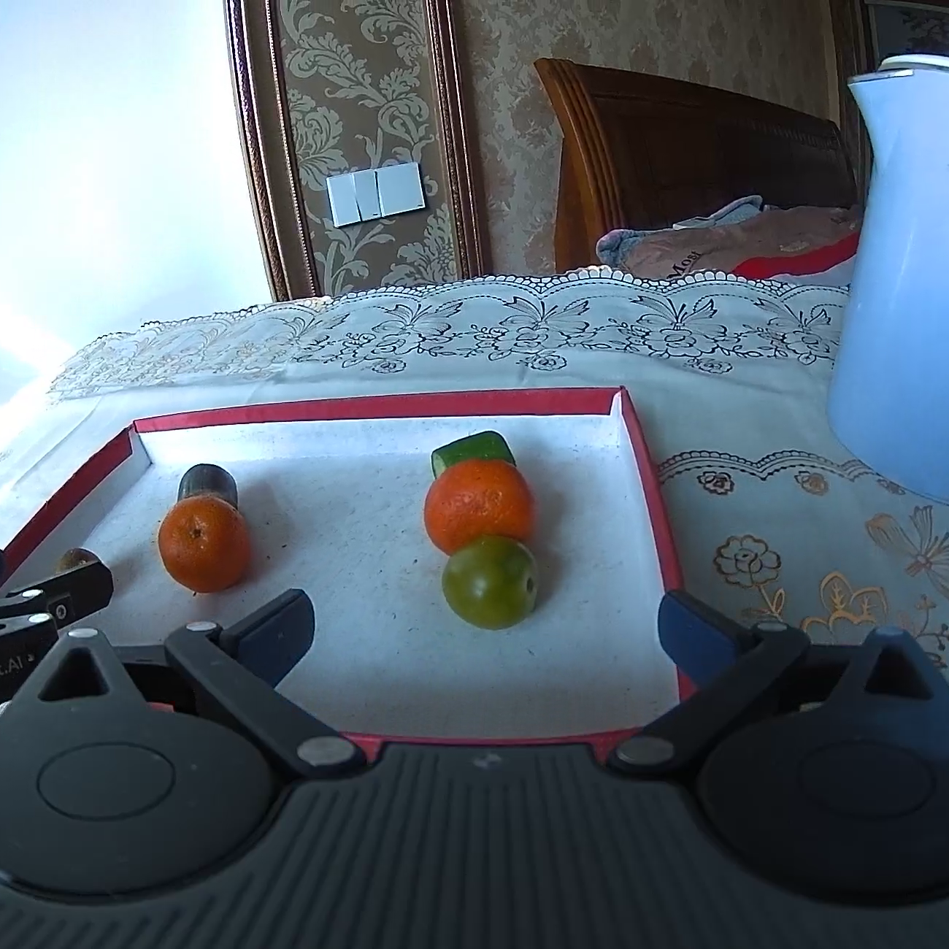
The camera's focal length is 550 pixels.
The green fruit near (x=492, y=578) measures 1.3in across.
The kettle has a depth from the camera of 8.2in.
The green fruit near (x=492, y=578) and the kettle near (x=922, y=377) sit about 9.3in from each other.
